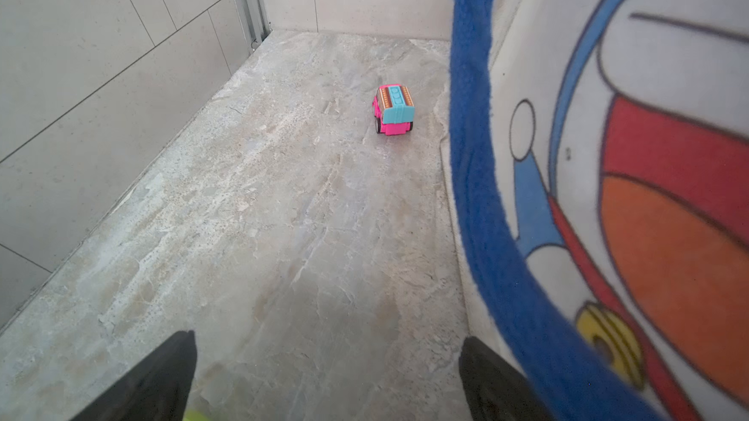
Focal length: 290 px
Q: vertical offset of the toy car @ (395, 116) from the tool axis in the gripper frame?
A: Move the gripper 2.3 cm up.
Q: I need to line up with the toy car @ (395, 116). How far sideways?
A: It's 4.8 cm right.
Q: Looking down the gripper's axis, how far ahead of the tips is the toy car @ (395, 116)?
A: Roughly 16.2 cm.
